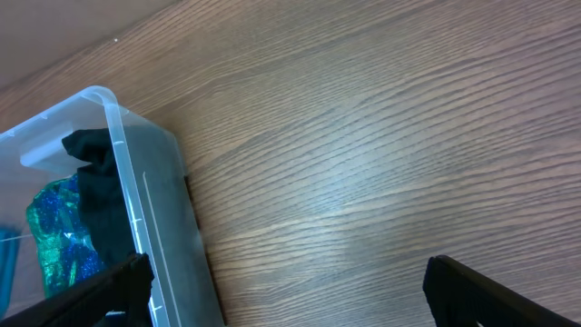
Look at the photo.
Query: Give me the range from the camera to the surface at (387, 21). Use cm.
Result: About 37.1 centimeters
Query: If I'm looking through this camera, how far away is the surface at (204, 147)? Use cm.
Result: About 41.6 centimeters
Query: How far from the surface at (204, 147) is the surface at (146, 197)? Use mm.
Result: About 139 millimeters
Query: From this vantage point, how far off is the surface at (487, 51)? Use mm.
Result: About 336 millimeters
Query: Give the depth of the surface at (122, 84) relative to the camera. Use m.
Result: About 0.470 meters
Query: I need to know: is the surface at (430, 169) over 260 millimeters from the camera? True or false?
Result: True
